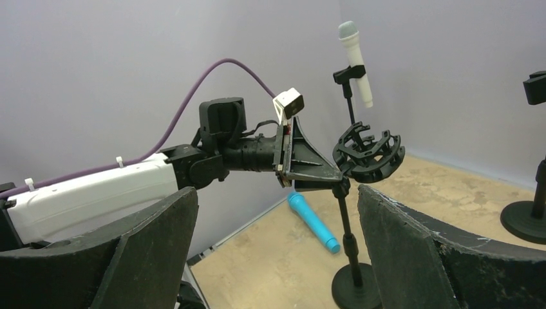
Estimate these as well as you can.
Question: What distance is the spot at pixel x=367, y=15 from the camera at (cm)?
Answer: 79.0 cm

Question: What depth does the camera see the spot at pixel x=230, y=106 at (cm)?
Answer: 42.6 cm

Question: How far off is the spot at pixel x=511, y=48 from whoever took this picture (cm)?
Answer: 55.7 cm

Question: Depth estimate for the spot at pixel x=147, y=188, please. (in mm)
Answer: 376 mm

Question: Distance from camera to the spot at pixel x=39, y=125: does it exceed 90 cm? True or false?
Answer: false

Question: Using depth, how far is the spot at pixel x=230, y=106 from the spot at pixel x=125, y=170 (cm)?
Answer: 17.0 cm

